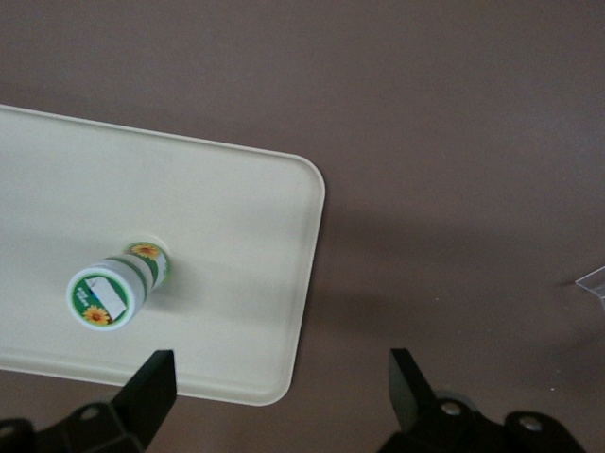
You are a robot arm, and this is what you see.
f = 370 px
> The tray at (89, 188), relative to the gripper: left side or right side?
left
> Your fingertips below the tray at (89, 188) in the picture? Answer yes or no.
yes
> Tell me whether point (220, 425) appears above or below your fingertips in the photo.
below
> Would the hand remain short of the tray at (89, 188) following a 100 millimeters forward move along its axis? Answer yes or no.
yes
